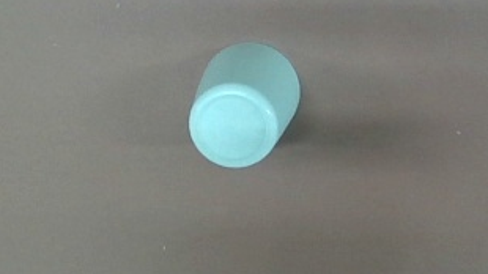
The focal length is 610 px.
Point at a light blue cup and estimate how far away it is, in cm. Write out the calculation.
Location: (244, 109)
Opposite edges: (200, 83), (287, 127)
Apparent span = √((287 - 200)² + (127 - 83)²) = 97 px
Real span ≈ 6.4 cm
Distance from the camera = focal length × real span / apparent span = 610 × 6.4 / 97 = 40.2 cm
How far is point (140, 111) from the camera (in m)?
0.468
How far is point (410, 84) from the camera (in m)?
0.459
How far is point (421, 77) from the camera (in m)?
0.457
